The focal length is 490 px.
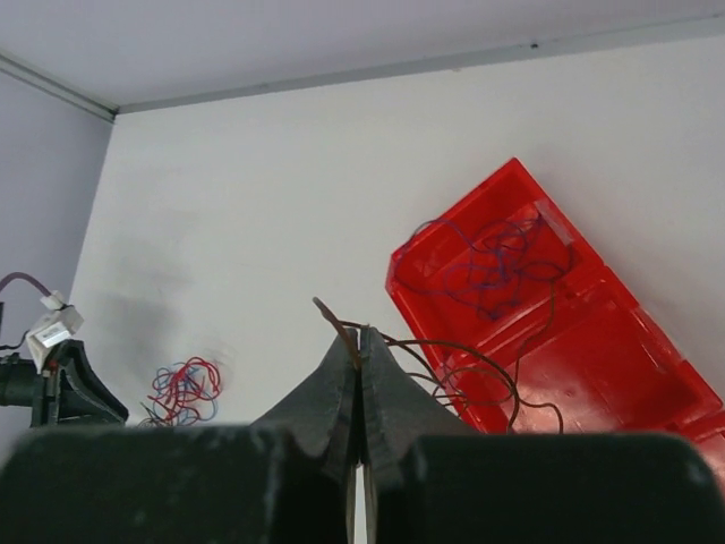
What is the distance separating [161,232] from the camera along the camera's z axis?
2.584 ft

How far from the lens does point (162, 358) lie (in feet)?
2.38

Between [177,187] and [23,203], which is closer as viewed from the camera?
[177,187]

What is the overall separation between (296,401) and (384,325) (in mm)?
454

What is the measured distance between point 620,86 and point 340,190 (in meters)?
0.32

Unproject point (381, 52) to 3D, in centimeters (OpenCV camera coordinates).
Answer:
(2.3, -26.6, 59.5)

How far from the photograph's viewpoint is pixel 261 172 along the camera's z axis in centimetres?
69.3

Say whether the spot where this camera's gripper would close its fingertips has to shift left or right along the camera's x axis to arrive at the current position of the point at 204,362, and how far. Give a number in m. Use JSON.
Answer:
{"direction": "left", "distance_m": 0.217}

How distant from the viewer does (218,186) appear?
73.7 centimetres

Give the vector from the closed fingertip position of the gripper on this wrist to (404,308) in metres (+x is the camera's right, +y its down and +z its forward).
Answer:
(0.043, 0.018, 0.336)

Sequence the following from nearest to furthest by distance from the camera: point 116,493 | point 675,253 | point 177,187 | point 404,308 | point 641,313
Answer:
point 116,493
point 641,313
point 675,253
point 404,308
point 177,187

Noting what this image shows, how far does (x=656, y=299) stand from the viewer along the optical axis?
1.344ft

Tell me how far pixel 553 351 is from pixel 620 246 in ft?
0.36

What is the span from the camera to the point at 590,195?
45.4cm

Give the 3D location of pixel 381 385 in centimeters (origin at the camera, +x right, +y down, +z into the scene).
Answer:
(0.4, 2.2, 9.5)

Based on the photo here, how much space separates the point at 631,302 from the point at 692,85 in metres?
0.23

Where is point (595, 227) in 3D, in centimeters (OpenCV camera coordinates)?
(21.4, -4.1, 44.7)

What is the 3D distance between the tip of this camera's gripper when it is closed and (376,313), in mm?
401

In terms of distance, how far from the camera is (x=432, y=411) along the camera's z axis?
8.1 centimetres

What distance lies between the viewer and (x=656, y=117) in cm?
43.9

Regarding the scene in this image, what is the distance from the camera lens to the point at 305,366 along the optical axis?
0.58 metres

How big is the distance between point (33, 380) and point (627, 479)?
0.69 metres

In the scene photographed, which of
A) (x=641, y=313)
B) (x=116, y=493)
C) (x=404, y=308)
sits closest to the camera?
(x=116, y=493)

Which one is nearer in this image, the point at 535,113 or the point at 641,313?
the point at 641,313

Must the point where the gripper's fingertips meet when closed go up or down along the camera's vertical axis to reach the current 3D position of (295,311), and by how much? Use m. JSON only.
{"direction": "down", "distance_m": 0.030}

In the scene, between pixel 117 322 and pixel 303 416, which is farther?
pixel 117 322

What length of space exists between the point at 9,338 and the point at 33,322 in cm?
4.6
